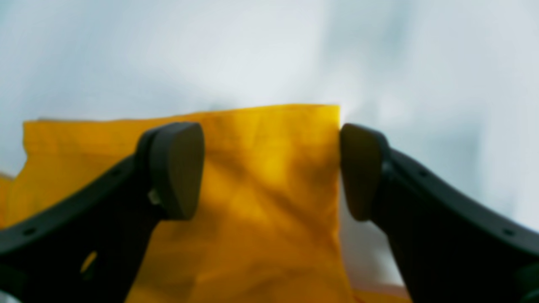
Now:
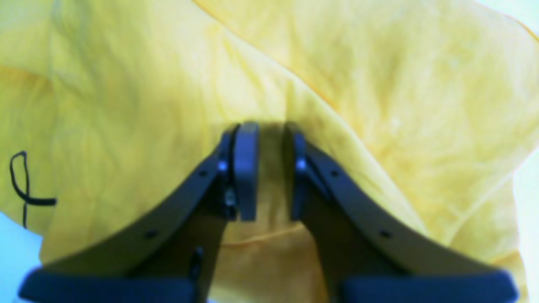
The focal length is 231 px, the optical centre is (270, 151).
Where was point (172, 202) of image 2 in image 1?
on the gripper
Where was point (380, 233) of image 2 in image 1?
on the gripper
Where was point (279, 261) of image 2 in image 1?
out of view
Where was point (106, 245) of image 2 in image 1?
on the gripper
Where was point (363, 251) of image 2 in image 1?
on the gripper
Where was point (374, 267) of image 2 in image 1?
on the gripper
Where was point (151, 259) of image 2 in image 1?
on the gripper
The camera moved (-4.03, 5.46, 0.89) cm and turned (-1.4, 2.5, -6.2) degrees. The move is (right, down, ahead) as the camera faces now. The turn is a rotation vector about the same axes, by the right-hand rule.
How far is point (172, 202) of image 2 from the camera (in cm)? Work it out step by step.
In image 1: it moves with the camera, so can't triangulate
Estimated depth ≈ 9.0 cm
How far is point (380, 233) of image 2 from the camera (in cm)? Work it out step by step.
In image 1: it moves with the camera, so can't triangulate
Estimated depth ≈ 7.6 cm
